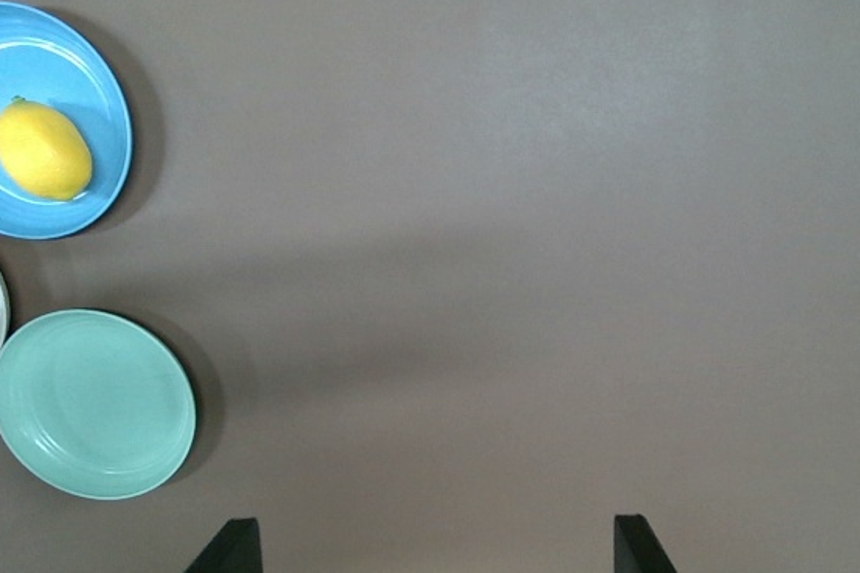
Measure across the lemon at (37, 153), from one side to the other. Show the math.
True size ≈ 6.4 cm
Edges: (11, 176), (72, 124)
Apparent size = √((72 - 11)² + (176 - 124)²) = 80 px
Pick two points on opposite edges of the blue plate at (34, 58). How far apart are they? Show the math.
True size ≈ 18.6 cm
Edges: (55, 17), (55, 236)
Apparent size = 236 - 17 = 219 px
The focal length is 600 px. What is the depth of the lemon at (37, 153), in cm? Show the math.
Depth = focal length · true size / apparent size = 600 · 6.4 / 80 = 48.0 cm
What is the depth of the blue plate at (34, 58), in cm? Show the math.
Depth = focal length · true size / apparent size = 600 · 18.6 / 219 = 51.0 cm
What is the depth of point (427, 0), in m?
0.51
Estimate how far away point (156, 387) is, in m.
0.59
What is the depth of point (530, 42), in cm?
52.0
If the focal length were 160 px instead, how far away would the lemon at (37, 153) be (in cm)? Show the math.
Depth = focal length · true size / apparent size = 160 · 6.4 / 80 = 12.8 cm
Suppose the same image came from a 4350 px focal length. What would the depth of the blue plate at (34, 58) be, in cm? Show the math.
Depth = focal length · true size / apparent size = 4350 · 18.6 / 219 = 369.5 cm
